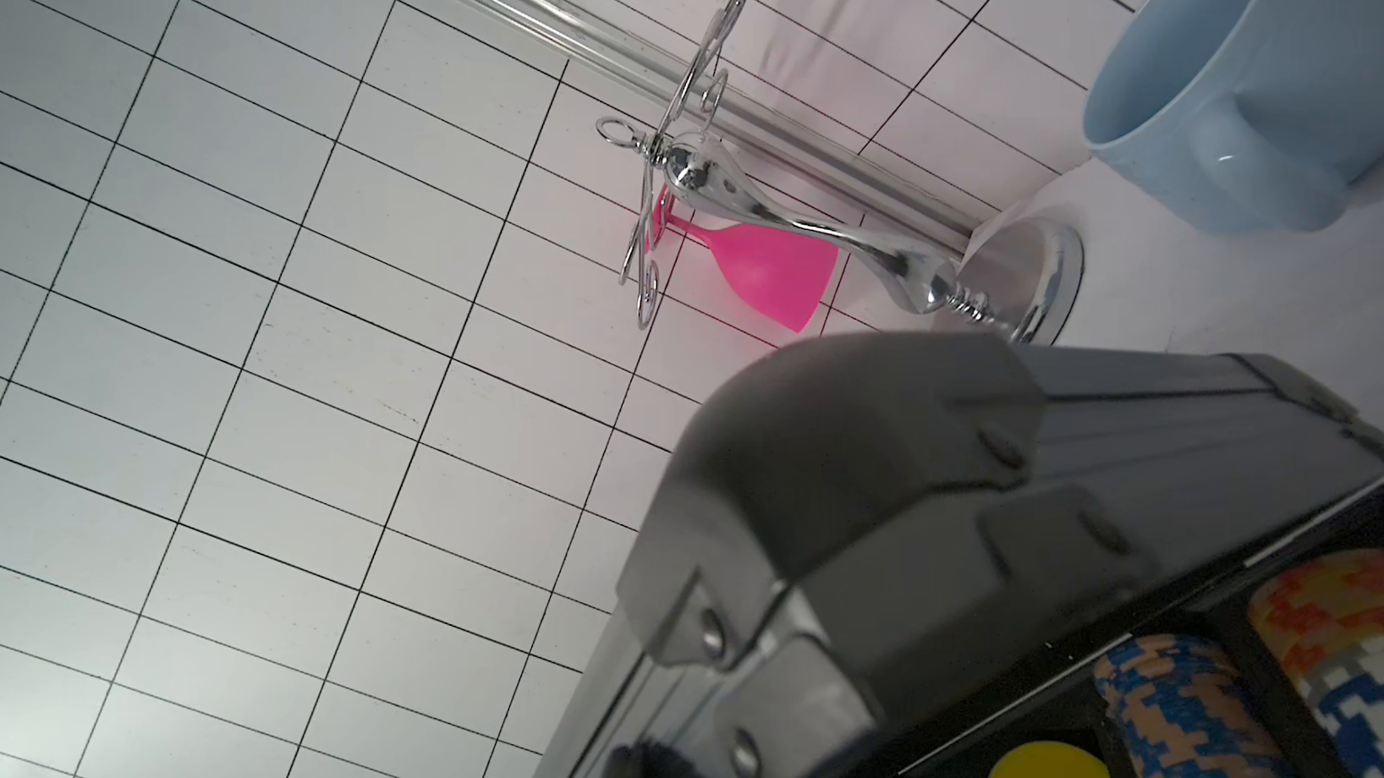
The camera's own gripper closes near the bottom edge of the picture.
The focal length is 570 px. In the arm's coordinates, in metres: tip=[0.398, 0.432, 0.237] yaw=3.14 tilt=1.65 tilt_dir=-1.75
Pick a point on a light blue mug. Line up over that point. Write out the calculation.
Light blue mug: pixel (1284, 57)
Spot straight below the gripper: (698, 775)
Gap right in the picture ≈ 0.243 m
Gap up in the picture ≈ 0.187 m
Picture right, in the arm's axes = (cos(yaw), sin(yaw)) = (cos(3.14), sin(3.14)) = (-1.000, 0.002)
Picture up, in the arm's axes = (-sin(yaw), cos(yaw)) = (-0.002, -1.000)
Move = gap right · picture right + gap up · picture up = 0.243 · (-1.000, 0.002) + 0.187 · (-0.002, -1.000) = (-0.243, -0.187) m
New position = tip + move = (0.398, 0.432) + (-0.243, -0.187) = (0.155, 0.245) m
Distance to move = √((-0.243)² + (-0.187)²) = 0.307 m
Lined up already (within 0.02 m)? 0.307 ≥ 0.02, so no
